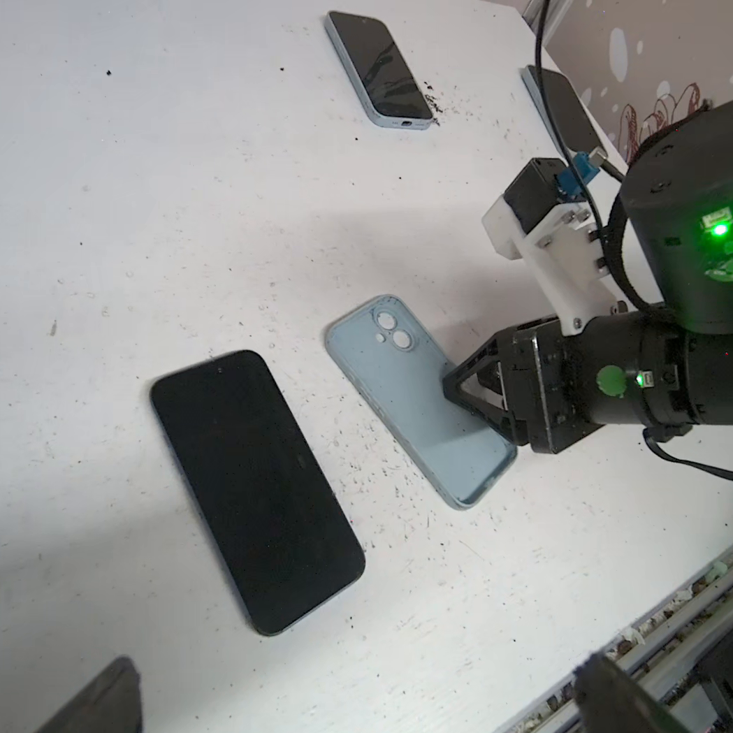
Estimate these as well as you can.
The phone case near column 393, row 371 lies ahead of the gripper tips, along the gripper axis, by 255 mm.
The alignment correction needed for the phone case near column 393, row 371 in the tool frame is 31 mm to the right and 43 mm down.
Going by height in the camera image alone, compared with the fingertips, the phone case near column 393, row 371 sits higher.
